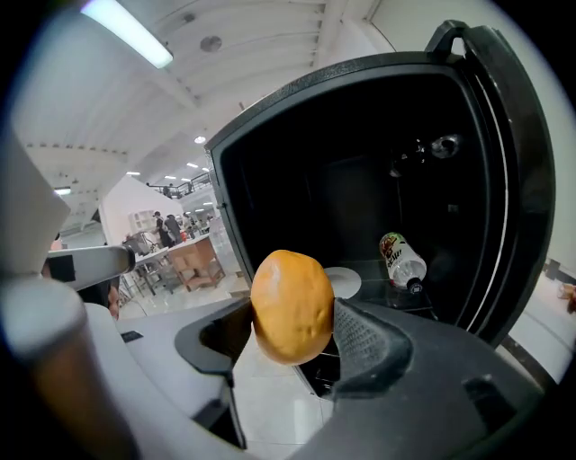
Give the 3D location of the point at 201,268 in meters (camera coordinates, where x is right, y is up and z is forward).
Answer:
(-1.340, -0.579, 1.808)

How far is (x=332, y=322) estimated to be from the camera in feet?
0.32

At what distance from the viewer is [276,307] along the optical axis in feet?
0.30

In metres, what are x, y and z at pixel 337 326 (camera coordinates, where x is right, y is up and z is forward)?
(0.038, -0.077, 0.091)

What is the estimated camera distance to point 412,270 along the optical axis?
0.22 metres

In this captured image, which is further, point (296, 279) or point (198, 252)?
point (198, 252)

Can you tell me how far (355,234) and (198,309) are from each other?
1.504 ft

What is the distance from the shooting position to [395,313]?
0.209 ft

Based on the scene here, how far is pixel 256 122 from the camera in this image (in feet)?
0.50

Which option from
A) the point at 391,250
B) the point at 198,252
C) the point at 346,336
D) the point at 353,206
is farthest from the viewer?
the point at 198,252

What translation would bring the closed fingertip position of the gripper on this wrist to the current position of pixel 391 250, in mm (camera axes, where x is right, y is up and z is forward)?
(267, 1, 194)

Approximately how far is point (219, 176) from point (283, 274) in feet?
0.62

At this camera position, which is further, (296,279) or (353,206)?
(353,206)

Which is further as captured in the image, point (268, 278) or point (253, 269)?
point (253, 269)

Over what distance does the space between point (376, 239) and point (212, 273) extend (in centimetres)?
234.0

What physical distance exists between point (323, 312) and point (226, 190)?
206 millimetres

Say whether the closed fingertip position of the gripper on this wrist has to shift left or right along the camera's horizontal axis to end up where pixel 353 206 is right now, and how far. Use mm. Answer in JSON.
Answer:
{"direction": "right", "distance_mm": 207}

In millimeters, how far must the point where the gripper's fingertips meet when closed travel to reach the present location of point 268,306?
16

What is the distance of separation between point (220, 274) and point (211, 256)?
356 mm

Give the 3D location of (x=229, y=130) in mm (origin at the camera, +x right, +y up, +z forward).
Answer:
(-92, 151, 170)

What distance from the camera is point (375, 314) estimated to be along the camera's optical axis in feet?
0.22

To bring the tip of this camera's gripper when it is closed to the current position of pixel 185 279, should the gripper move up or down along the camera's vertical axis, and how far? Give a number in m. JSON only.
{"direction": "down", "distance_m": 0.800}

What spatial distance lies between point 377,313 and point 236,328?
95mm

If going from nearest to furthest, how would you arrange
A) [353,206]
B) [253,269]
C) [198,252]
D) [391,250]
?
[253,269] < [391,250] < [353,206] < [198,252]

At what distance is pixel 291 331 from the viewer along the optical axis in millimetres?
86

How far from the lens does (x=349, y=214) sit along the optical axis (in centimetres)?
42.0

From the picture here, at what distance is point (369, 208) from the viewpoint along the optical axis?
39.1 centimetres
